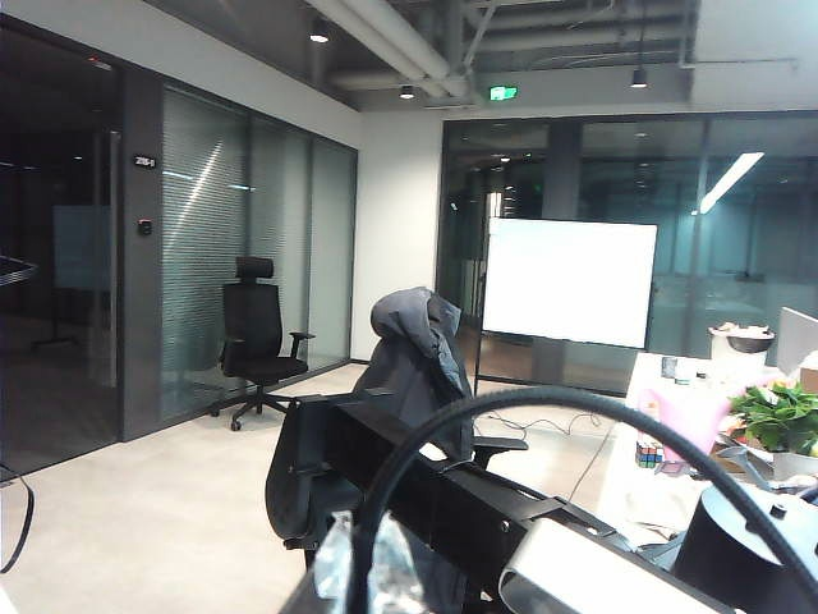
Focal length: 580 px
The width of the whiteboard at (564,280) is 0.80 metres.
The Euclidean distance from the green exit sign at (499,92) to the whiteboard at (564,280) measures 2.16 metres.
